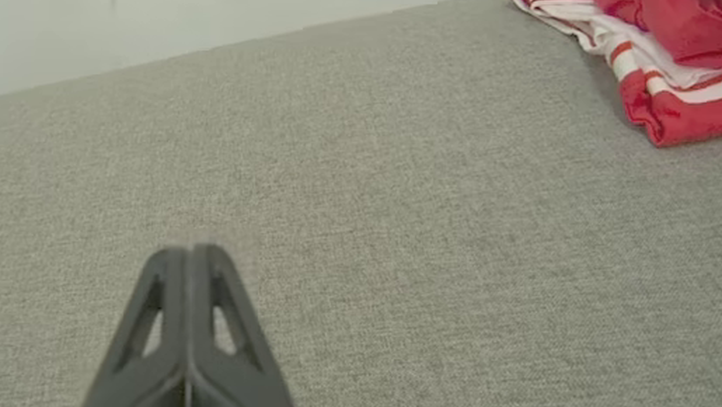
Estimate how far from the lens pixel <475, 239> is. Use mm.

254 mm.

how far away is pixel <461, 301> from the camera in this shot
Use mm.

232 mm.

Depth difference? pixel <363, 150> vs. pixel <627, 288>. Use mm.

73 mm.

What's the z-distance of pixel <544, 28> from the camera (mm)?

399 mm.

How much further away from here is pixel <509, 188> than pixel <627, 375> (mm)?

66 mm.

